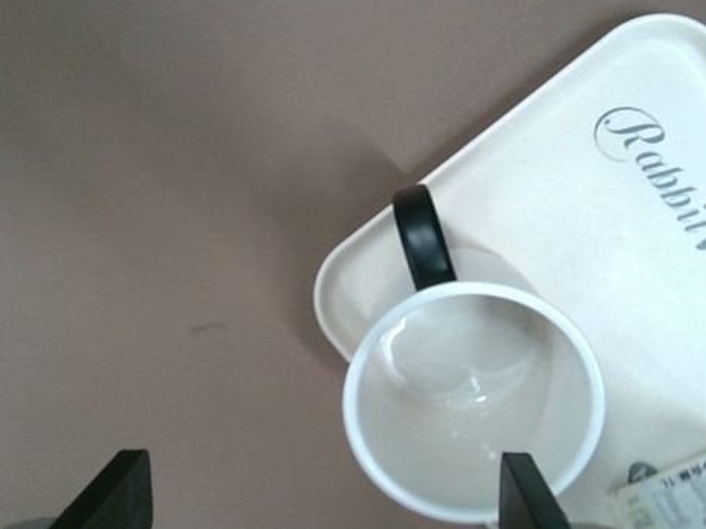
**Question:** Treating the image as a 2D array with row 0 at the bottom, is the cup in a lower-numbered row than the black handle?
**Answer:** Yes

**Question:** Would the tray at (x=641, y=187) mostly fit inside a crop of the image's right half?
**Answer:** Yes

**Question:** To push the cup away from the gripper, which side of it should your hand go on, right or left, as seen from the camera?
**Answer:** Left

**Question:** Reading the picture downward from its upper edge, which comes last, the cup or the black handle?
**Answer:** The cup

